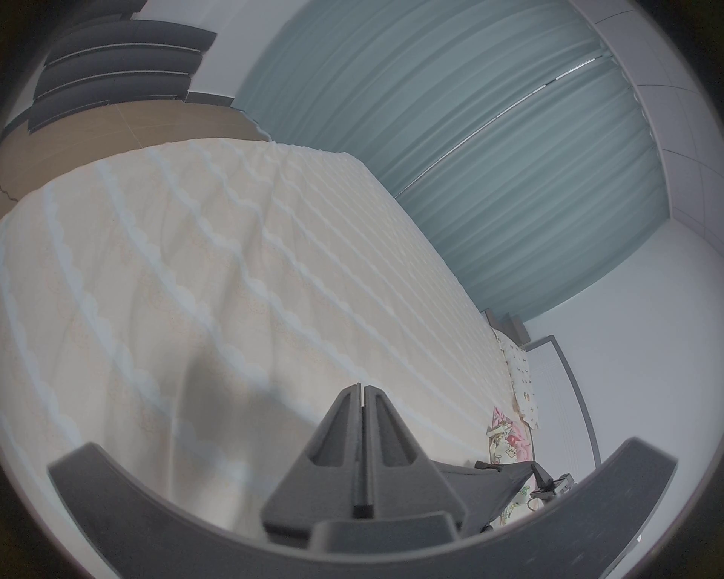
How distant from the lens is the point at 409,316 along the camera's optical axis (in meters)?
0.43

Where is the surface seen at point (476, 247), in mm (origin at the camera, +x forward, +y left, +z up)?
(1367, -892, 323)

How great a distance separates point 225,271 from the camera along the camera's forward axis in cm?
18.1

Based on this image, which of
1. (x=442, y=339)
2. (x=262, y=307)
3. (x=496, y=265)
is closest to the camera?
(x=262, y=307)

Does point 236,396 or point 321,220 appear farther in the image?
point 321,220

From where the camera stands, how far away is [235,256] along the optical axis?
19.8cm

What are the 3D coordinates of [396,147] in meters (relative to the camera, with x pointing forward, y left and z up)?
(1.137, -0.237, 0.961)

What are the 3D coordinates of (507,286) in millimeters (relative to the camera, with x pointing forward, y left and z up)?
(1475, -1278, 26)

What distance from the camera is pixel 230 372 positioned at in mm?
142

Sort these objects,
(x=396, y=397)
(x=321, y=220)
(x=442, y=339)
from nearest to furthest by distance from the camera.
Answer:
(x=396, y=397), (x=321, y=220), (x=442, y=339)

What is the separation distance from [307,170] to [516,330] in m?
2.04

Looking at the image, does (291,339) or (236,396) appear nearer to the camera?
(236,396)

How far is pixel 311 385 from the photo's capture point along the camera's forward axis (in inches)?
7.55

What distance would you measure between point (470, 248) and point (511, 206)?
44.4cm

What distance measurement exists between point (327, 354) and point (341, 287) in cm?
11.8

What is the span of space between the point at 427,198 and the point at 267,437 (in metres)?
1.47

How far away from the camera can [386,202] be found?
2.826ft

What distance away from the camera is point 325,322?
25.2cm

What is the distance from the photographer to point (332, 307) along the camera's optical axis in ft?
0.90

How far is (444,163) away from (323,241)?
123.5cm

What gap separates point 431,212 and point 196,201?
1.41m

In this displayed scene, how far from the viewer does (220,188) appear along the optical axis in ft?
0.72

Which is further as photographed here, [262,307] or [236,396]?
[262,307]
